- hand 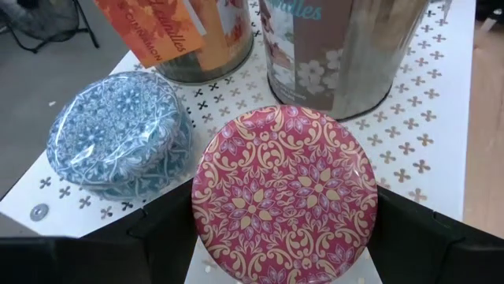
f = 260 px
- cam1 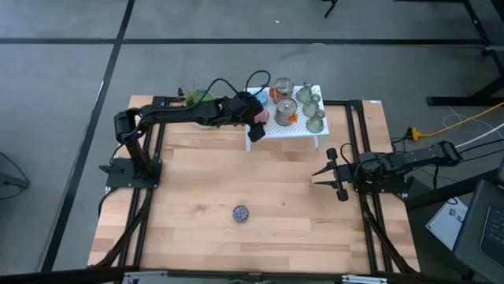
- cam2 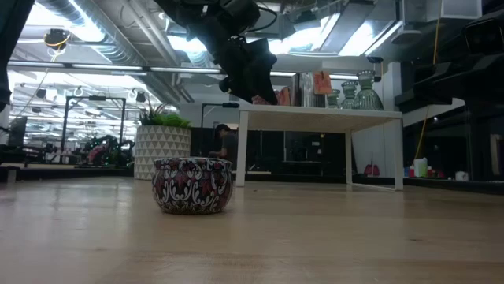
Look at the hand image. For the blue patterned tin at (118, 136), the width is 0.058m.
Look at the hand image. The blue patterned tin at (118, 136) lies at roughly 0.109m from the camera.
